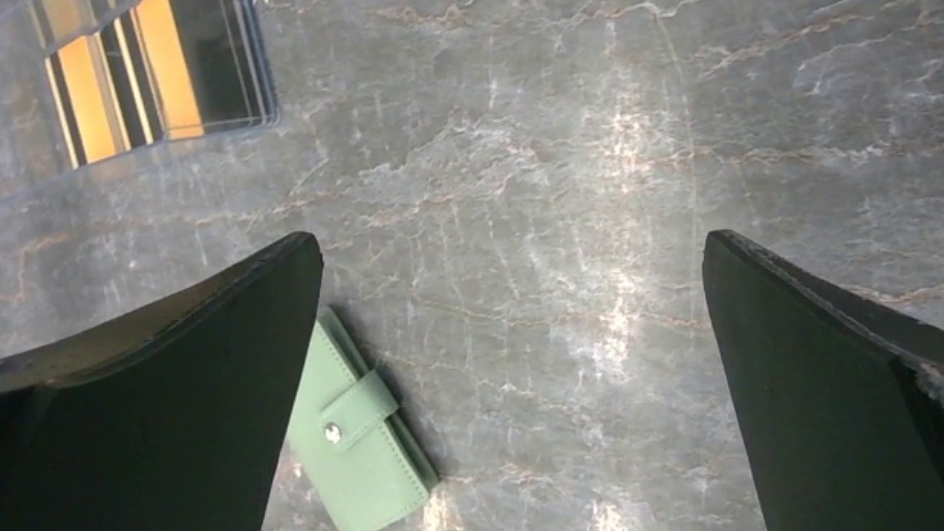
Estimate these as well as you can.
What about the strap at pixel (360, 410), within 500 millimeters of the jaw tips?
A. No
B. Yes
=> B
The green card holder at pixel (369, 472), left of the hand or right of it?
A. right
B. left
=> B
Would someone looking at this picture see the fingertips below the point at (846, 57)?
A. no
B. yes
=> B
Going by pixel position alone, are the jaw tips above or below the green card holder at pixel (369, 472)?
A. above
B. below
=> A
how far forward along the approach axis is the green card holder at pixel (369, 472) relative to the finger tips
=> 8 millimeters
